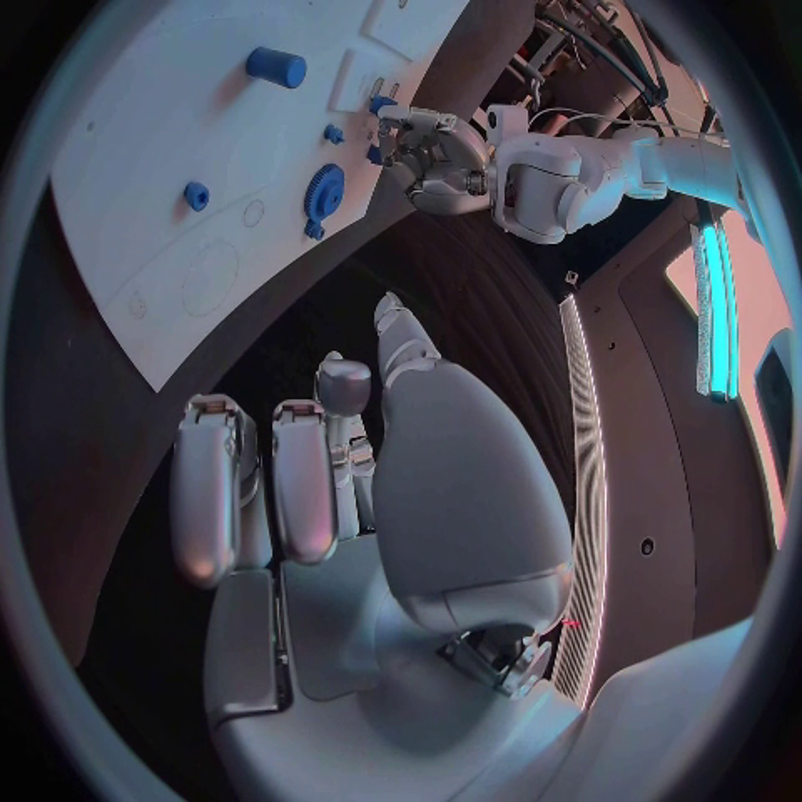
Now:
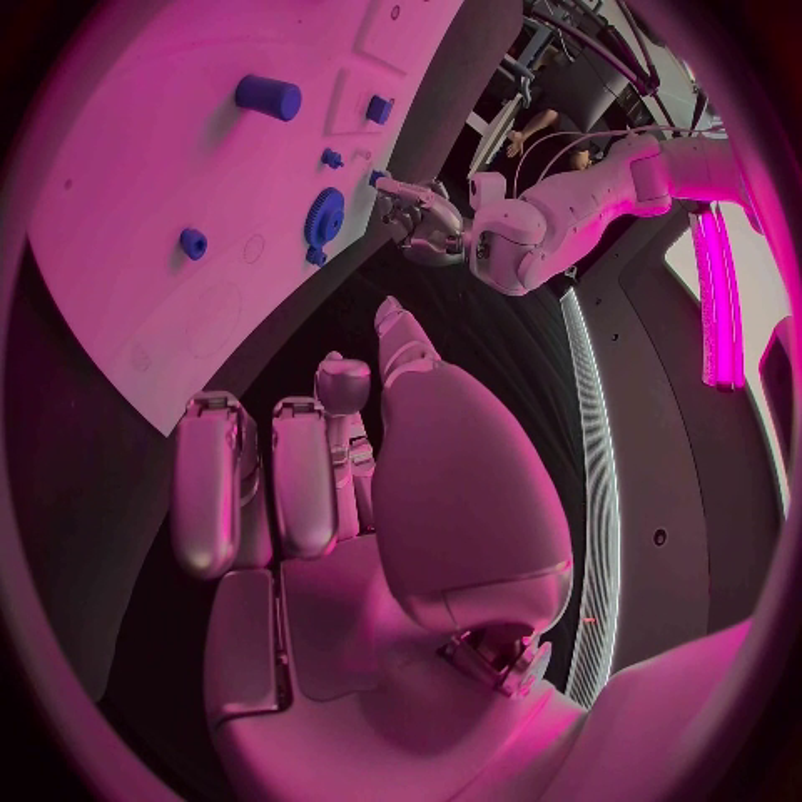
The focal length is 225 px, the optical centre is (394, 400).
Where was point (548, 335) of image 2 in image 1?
[546, 338]
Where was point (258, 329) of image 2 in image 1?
[253, 297]
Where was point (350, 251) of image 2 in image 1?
[348, 232]
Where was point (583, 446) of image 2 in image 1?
[575, 452]
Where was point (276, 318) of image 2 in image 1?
[272, 289]
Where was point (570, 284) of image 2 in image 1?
[570, 291]
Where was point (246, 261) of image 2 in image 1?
[245, 224]
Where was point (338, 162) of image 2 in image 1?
[340, 139]
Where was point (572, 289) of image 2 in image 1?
[571, 296]
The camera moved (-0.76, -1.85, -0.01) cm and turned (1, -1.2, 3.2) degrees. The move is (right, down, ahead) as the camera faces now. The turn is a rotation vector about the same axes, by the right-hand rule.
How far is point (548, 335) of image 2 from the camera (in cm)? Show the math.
Same point in image 1: (546, 338)
Lens distortion: too large to triangulate
Depth by eye ≈ 159.0 cm
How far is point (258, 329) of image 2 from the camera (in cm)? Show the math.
Same point in image 1: (253, 297)
Lens distortion: too large to triangulate
Depth by eye ≈ 24.3 cm
